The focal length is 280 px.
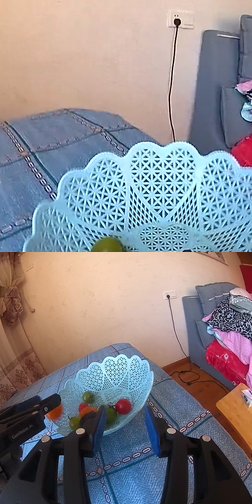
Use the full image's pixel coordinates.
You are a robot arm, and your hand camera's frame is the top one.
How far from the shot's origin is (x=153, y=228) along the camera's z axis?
10.20 inches

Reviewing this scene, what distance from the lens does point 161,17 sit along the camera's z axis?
1271 mm

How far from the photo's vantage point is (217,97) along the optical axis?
1439 millimetres

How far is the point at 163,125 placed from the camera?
1.52 m

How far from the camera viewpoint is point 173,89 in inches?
57.83

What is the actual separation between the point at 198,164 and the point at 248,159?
45.11 inches

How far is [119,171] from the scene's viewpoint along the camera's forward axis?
27.3 cm

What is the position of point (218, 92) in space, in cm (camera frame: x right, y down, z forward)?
(49.7, -19.2, 143.4)

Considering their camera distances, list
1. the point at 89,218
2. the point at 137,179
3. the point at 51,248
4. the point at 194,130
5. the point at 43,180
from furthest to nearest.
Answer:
the point at 194,130, the point at 43,180, the point at 137,179, the point at 89,218, the point at 51,248

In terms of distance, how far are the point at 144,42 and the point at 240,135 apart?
67.6cm

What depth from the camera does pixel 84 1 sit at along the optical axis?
3.444 ft

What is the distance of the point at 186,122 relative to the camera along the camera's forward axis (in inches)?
63.51

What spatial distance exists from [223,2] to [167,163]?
4.902 feet

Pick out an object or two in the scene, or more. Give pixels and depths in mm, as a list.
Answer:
- pale turquoise lattice-plastic basket [168, 174]: 281 mm

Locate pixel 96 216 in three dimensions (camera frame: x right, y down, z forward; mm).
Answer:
(-27, 83, 245)

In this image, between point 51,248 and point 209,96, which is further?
point 209,96

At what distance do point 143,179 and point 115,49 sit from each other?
3.318ft

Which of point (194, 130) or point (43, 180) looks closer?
point (43, 180)
